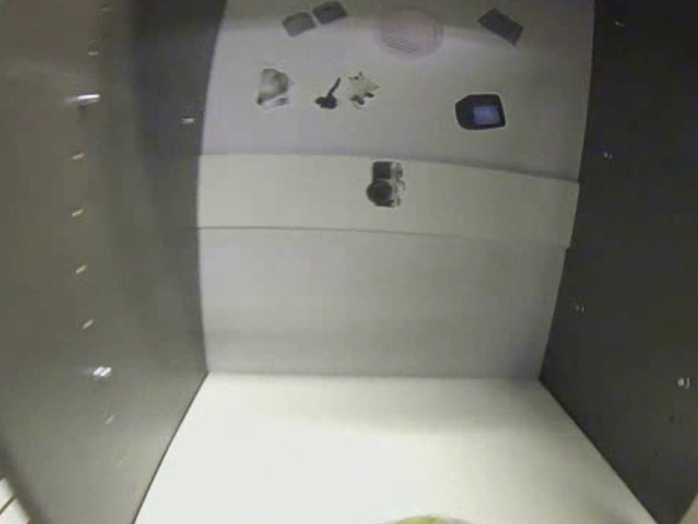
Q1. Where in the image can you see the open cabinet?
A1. [65, 267]

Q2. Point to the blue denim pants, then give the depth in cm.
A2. This photo doesn't show any blue denim pants.

